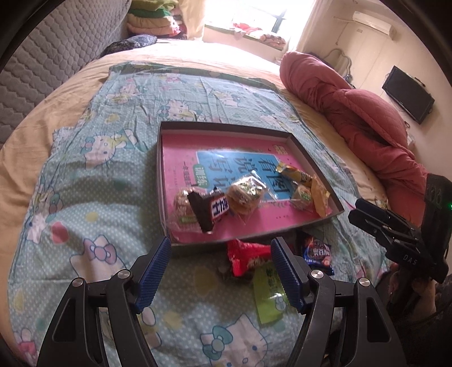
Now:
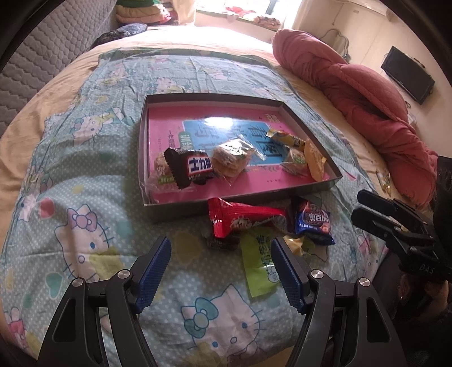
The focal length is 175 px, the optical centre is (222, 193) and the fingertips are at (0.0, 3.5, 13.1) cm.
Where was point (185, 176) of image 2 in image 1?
[208, 220]
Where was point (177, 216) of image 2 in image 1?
[195, 252]
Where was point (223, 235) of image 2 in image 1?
[241, 273]
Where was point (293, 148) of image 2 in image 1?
[300, 184]
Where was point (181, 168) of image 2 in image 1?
[205, 212]
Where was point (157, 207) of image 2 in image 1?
[179, 246]
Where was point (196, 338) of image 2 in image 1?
[213, 360]
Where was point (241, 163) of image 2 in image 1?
[255, 203]
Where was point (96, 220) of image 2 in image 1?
[115, 252]
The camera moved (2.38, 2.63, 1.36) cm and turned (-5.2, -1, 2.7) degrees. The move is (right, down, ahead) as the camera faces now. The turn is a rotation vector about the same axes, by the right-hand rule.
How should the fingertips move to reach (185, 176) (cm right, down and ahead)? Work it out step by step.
In image 1: (208, 220)
Lens distortion: small
Without the rotation = (208, 220) rotated by (5.2, 1, -2.7) degrees = (212, 204)
Shift in y = 204 - 176 = 28 px
Pixels from centre = 204 - 193 = 11 px
Depth = (focal length * move down - pixels from centre * move ahead) / shift = (175 * 2.63 - 11 * 1.36) / 28 = (460.25 - 14.96) / 28 = 445.29 / 28 = 15.9 cm
Right of the camera = (x - centre x) * depth / focal length = (185 - 222) * 15.9 / 175 = -3.4 cm
Down from the camera = (y - centre y) * depth / focal length = (176 - 193) * 15.9 / 175 = -1.5 cm
Offset = (right, down, depth) - fingertips = (-3.4, -1.5, 15.9) - (0.0, 3.5, 13.1) = (-3.4, -5.0, 2.8) cm
Between the fingers? no
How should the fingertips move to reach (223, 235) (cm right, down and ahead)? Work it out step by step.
In image 1: (241, 273)
Lens distortion: small
Without the rotation = (241, 273) rotated by (5.2, 1, -2.7) degrees = (247, 254)
Shift in x = 247 - 223 = 24 px
Pixels from centre = 247 - 222 = 25 px
Depth = (focal length * move right - pixels from centre * move ahead) / shift = (175 * 2.38 - 25 * 1.36) / 24 = (416.5 - 34) / 24 = 382.5 / 24 = 15.9 cm
Right of the camera = (x - centre x) * depth / focal length = (223 - 222) * 15.9 / 175 = 0.1 cm
Down from the camera = (y - centre y) * depth / focal length = (235 - 193) * 15.9 / 175 = 3.8 cm
Offset = (right, down, depth) - fingertips = (0.1, 3.8, 15.9) - (0.0, 3.5, 13.1) = (0.1, 0.3, 2.8) cm
Between the fingers? no
